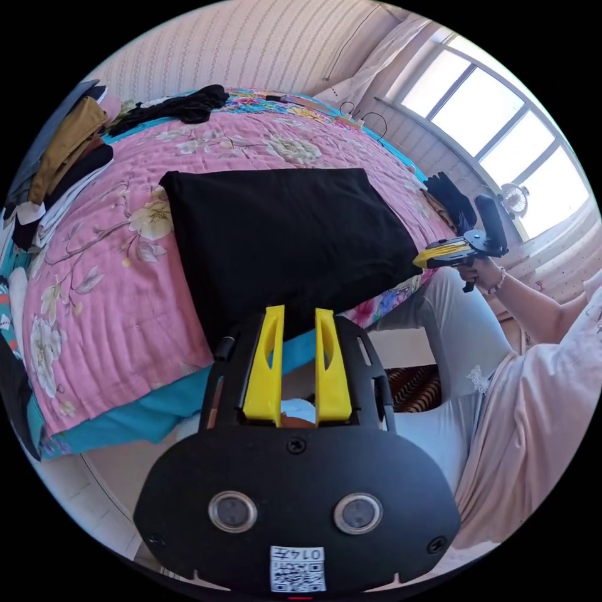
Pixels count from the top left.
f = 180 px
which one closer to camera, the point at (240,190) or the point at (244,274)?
point at (244,274)
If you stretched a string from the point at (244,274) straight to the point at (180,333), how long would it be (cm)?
10.2
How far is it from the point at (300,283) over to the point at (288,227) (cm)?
9.2
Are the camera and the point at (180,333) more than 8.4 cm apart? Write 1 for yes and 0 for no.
1
